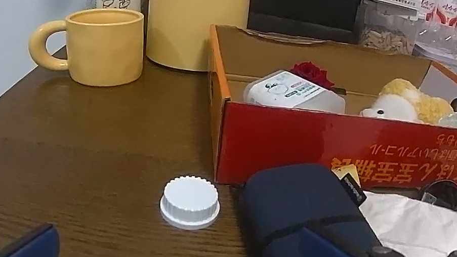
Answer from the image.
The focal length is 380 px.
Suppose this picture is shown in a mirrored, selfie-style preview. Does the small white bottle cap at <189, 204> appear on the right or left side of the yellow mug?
left
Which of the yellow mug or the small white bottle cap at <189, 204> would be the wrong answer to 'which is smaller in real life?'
the yellow mug
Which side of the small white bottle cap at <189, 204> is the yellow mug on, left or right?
left
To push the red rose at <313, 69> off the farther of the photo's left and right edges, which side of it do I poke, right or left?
right
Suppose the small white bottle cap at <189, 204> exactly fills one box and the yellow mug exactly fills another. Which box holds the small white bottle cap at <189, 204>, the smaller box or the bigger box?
the smaller box
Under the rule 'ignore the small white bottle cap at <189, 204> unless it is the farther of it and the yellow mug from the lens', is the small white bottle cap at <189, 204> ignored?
yes
